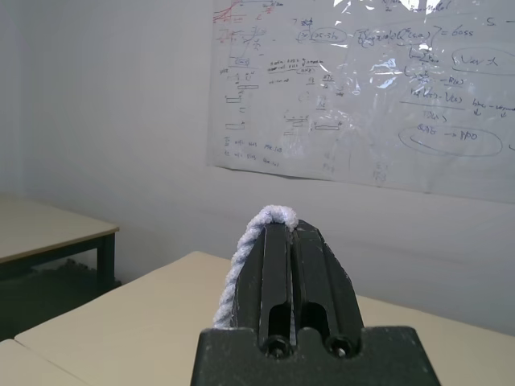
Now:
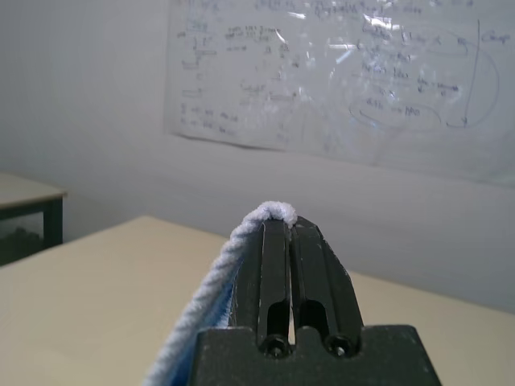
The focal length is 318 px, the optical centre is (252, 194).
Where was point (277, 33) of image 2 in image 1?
[320, 64]
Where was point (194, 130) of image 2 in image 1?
[238, 162]
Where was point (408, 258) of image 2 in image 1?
[472, 290]
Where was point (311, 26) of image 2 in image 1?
[355, 56]
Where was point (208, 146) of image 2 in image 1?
[253, 178]
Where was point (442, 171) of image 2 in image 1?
[507, 197]
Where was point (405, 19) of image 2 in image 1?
[455, 42]
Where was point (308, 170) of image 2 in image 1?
[357, 199]
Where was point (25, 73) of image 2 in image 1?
[76, 114]
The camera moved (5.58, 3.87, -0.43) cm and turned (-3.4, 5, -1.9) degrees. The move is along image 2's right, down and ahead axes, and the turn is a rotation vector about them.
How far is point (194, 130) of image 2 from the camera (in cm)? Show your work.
In image 1: (238, 162)
Lens distortion: small
Without the rotation = (238, 162) rotated by (3.4, -5, 1.9) degrees = (211, 142)
Parallax in x = 211 - 194 = 17 px
Pixels from centre = 211 - 252 = -41 px
Depth = (focal length * move right - pixels from centre * move ahead) / parallax = (318 * 5.58 - (-41) * (-0.43)) / 17 = (1774.44 - 17.63) / 17 = 1756.81 / 17 = 103.3 cm
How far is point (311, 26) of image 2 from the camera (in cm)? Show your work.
In image 1: (355, 56)
Lens distortion: small
Without the rotation = (355, 56) rotated by (3.4, -5, 1.9) degrees = (332, 40)
Parallax in x = 332 - 311 = 21 px
Pixels from centre = 332 - 252 = 80 px
Depth = (focal length * move right - pixels from centre * move ahead) / parallax = (318 * 5.58 - 80 * (-0.43)) / 21 = (1774.44 - (-34.4)) / 21 = 1808.84 / 21 = 86.1 cm
